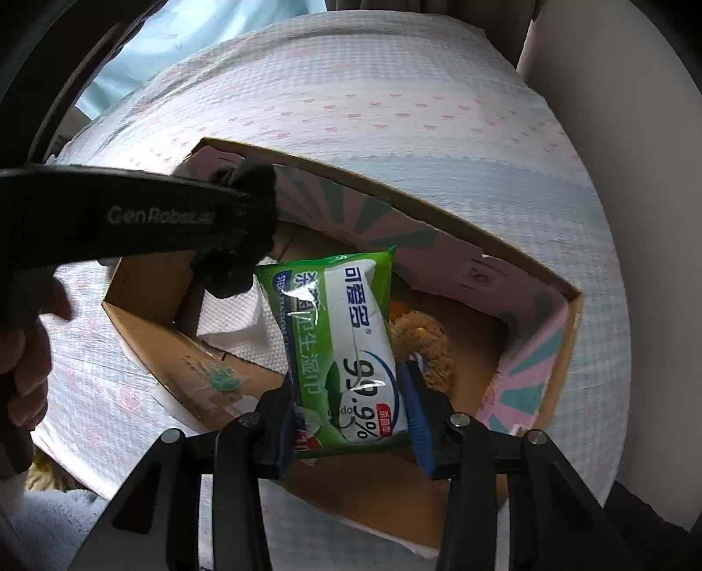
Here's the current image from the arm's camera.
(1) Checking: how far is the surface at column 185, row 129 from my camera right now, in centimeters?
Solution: 34.0 cm
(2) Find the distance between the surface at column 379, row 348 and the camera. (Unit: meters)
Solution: 0.093 m
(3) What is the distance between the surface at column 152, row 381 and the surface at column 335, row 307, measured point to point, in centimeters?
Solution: 28.7 cm
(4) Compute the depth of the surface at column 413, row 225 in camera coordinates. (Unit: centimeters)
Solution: 15.6 cm
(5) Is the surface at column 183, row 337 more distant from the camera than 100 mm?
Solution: yes
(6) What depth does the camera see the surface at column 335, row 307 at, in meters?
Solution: 0.096 m
